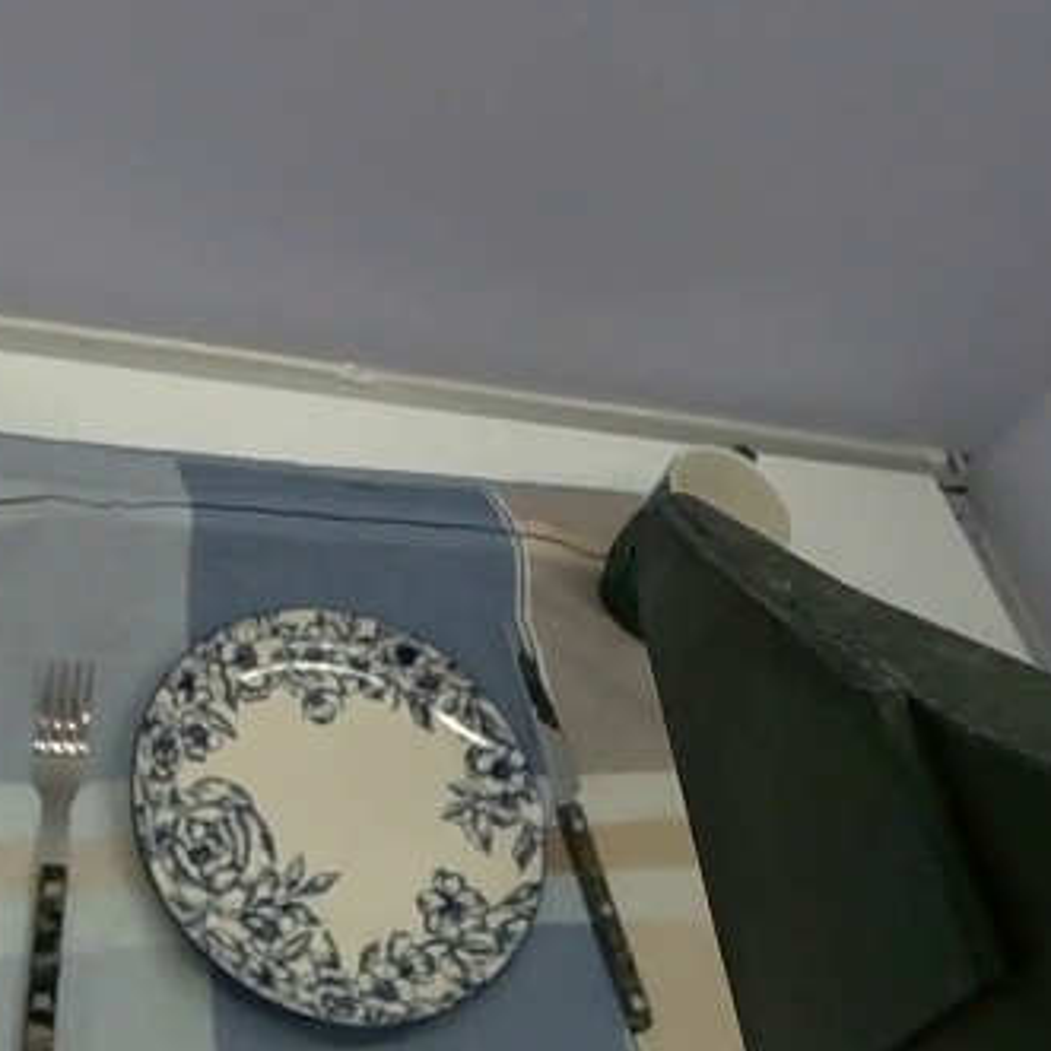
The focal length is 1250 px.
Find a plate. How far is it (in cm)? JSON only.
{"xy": [338, 795], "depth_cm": 62.4}
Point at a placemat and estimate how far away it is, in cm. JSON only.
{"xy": [112, 557], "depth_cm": 67.3}
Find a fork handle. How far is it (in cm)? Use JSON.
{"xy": [49, 916], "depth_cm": 54.0}
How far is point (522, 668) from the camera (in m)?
0.718
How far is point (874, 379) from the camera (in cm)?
94.6
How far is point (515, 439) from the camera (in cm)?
85.4
